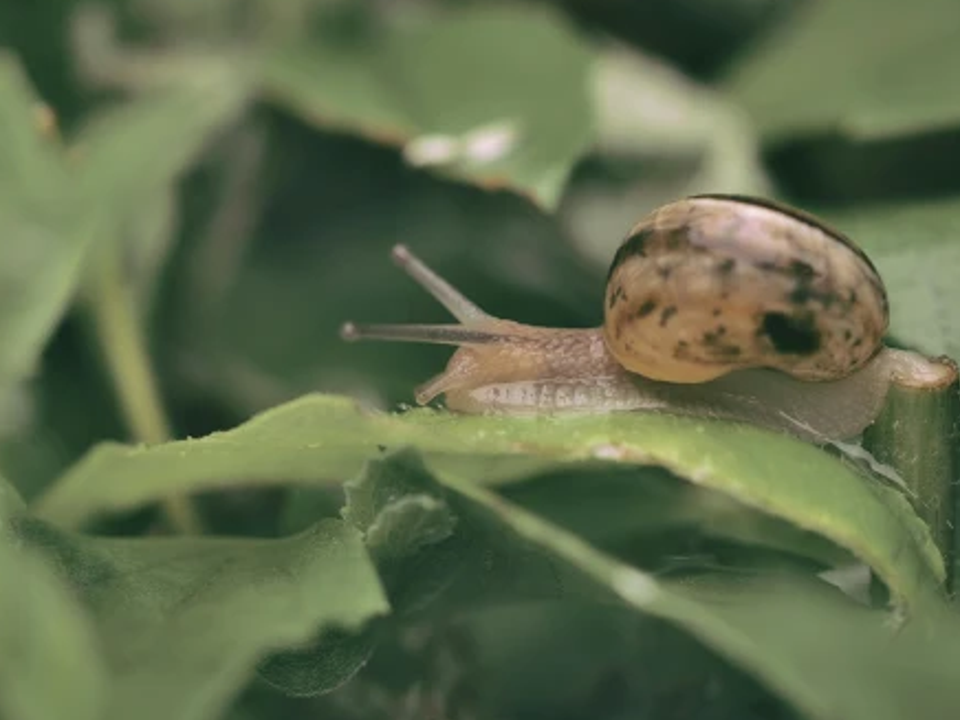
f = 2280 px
The broad green leaf at (505, 456) lies at roughly 13.5 cm from the camera.
